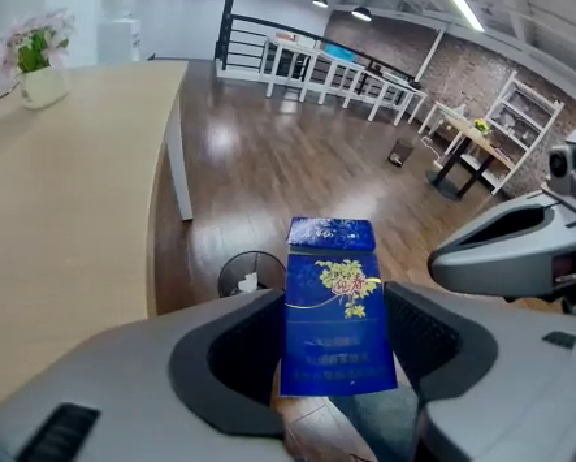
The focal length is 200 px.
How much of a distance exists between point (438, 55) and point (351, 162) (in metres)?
4.360

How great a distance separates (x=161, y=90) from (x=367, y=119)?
129.02 inches

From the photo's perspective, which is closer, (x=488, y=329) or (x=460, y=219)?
(x=488, y=329)

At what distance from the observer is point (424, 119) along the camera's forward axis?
3.521m

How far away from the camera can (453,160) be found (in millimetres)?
1662

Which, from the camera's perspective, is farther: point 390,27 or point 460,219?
point 390,27

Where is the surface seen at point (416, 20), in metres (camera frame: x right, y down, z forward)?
(2.945, -5.136, 2.380)

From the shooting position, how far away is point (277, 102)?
2.264 meters

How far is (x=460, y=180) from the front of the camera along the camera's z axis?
7.307 ft

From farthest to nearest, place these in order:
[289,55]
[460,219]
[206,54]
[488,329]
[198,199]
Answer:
[206,54] > [289,55] > [460,219] > [198,199] > [488,329]

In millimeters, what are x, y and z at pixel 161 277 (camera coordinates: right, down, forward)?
(-560, 221, 845)

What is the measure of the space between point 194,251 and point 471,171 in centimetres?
446.0

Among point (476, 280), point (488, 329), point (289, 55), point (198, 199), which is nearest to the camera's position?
point (488, 329)

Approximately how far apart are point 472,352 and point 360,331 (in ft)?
0.215

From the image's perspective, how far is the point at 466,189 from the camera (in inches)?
69.46

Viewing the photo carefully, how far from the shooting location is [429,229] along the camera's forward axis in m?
1.388

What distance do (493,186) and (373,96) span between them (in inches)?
127.89

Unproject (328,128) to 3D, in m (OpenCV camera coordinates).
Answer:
(0.454, -1.229, 2.100)

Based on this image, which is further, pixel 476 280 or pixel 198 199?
pixel 198 199

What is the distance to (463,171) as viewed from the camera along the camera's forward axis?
250.8 centimetres

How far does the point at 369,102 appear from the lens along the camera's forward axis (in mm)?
3424

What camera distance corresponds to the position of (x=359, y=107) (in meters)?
3.063

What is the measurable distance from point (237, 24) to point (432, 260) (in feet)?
12.718
